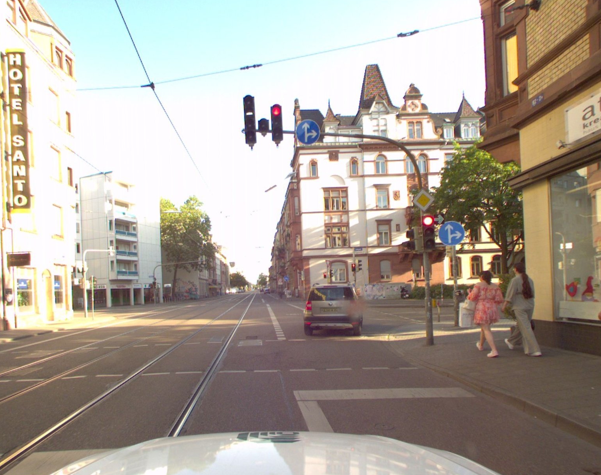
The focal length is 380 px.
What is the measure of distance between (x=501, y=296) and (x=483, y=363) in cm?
143

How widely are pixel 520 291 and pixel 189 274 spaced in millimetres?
73355

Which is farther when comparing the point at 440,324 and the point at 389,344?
the point at 440,324

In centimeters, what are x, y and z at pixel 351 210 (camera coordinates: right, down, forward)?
(549, -272, 4361)

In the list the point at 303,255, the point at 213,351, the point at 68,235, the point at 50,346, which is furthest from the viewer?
the point at 303,255

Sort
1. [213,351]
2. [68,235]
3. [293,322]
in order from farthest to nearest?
[68,235] → [293,322] → [213,351]

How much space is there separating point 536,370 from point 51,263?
2397cm

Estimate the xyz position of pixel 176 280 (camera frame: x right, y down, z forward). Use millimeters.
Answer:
(-25389, 8663, 74949)

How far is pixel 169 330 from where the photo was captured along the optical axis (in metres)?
14.5

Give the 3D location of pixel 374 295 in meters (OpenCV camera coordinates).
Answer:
(7.24, 5.80, 38.25)

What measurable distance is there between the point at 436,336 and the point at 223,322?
10.4 meters

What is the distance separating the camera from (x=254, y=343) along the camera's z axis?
33.9 feet

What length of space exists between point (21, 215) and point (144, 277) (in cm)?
3925

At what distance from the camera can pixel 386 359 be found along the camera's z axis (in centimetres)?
802

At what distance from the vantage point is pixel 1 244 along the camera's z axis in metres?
16.8

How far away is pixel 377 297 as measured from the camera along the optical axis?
38.3 metres

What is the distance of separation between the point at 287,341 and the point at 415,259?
3560 cm

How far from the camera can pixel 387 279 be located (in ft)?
142

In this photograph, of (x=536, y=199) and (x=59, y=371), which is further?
(x=536, y=199)

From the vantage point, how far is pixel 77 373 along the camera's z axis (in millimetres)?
6820

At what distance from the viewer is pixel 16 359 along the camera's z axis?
28.2 feet

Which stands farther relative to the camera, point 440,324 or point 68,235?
point 68,235

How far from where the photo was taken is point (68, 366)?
754 cm
